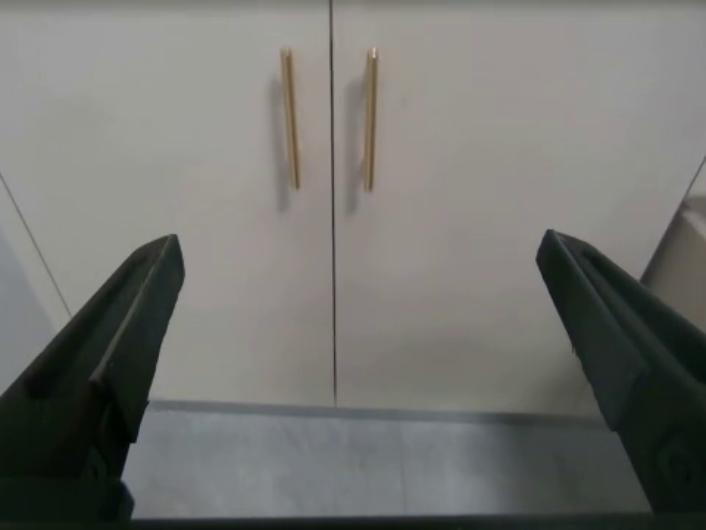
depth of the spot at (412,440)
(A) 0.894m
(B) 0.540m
(A) 0.894m

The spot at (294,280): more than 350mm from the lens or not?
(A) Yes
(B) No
(A) Yes

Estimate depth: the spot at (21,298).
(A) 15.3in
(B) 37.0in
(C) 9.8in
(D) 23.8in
(D) 23.8in

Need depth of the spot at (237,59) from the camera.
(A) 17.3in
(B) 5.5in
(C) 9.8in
(A) 17.3in

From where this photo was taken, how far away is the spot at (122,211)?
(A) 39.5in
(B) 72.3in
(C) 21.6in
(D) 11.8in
(C) 21.6in

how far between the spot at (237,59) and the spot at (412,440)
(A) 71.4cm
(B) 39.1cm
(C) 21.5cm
(A) 71.4cm

